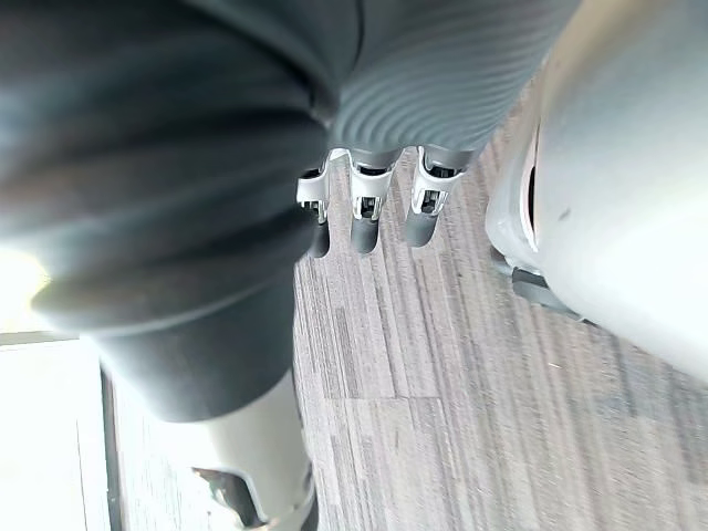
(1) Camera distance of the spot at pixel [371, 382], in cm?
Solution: 74.2 cm
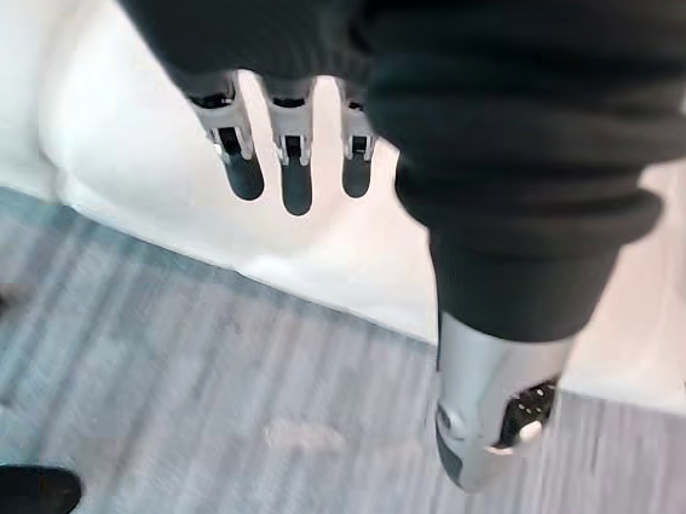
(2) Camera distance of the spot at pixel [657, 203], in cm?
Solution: 6.0 cm
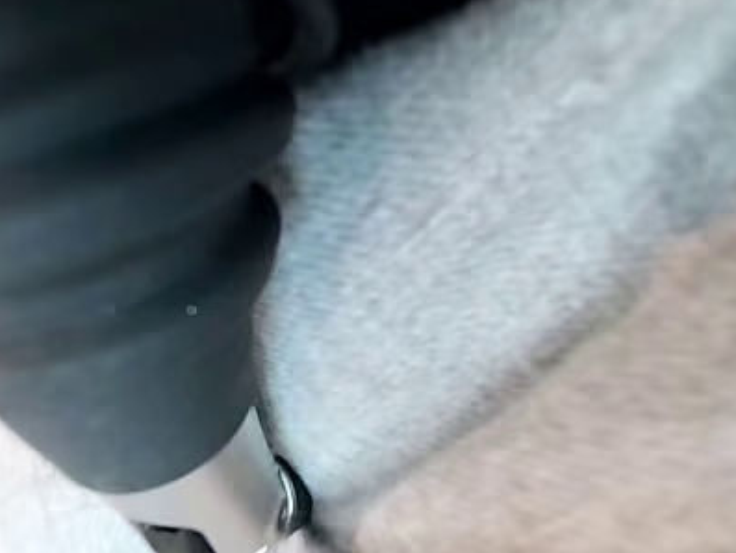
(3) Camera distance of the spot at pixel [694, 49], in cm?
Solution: 8.8 cm
